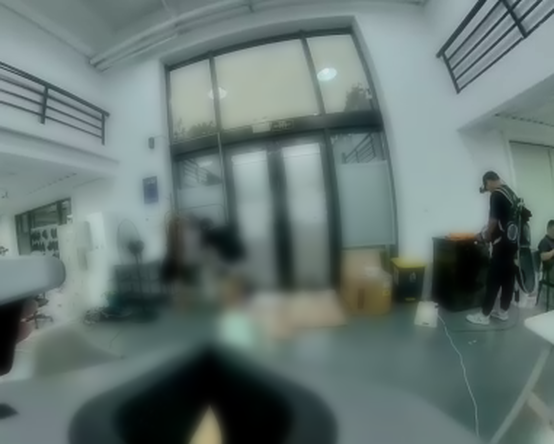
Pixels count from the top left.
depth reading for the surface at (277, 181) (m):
3.23
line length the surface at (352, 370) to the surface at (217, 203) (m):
2.79
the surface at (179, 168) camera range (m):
3.36
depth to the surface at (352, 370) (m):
1.47
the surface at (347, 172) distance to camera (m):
3.18
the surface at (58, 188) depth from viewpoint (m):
3.09
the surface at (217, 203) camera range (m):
3.34
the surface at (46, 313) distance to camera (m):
2.38
